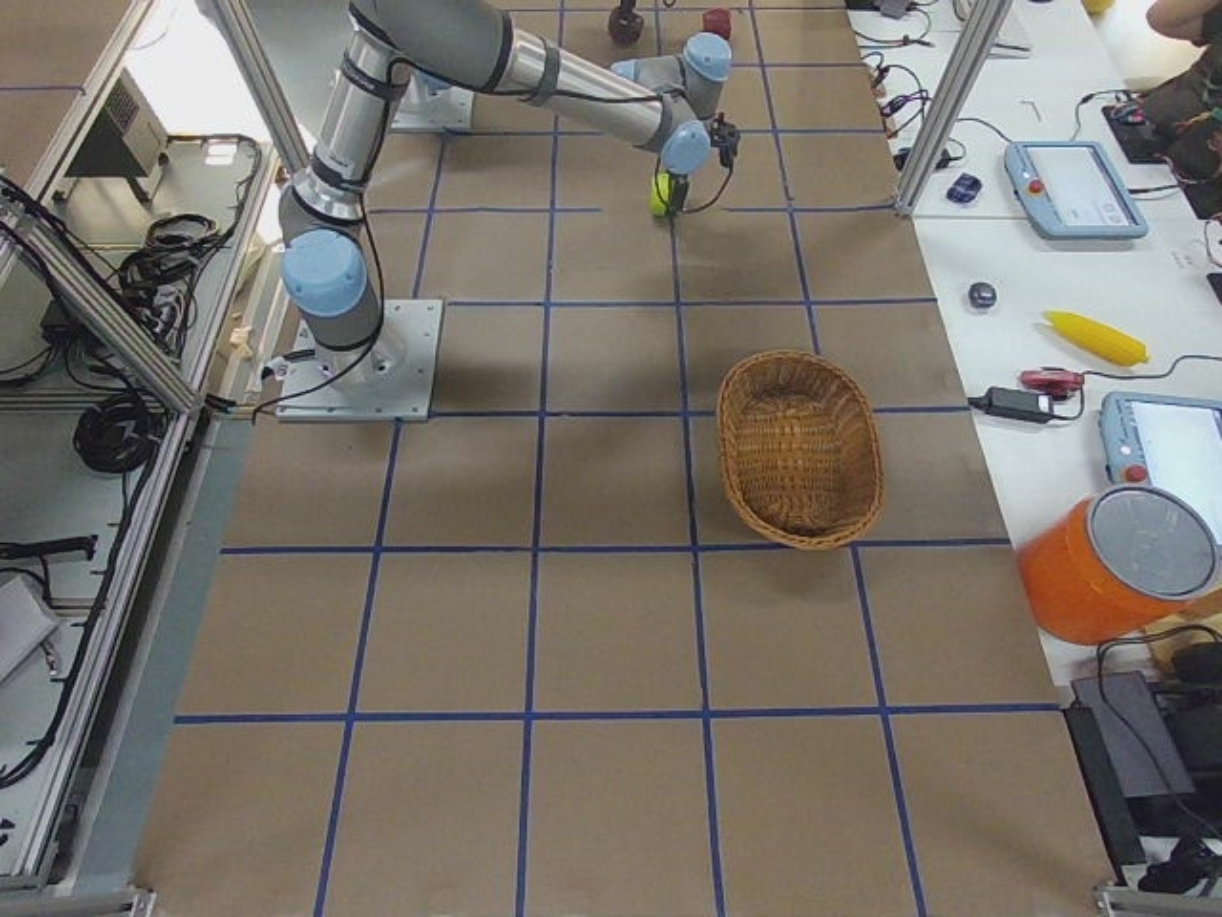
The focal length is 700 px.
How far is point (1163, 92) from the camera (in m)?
1.81
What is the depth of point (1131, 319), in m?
1.37
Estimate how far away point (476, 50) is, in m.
0.82
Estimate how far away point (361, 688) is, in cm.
96.4
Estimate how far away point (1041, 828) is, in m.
0.87
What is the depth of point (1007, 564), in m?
1.04
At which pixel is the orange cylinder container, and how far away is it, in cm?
(1119, 560), 91.1 cm
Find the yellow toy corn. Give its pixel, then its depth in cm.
(1112, 346), 129.7 cm
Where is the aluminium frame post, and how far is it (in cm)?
(980, 39), 109.9 cm
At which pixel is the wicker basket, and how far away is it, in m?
(800, 438), 1.133 m
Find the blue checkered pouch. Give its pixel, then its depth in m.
(965, 188), 1.525 m
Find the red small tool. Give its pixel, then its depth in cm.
(1053, 381), 127.2 cm
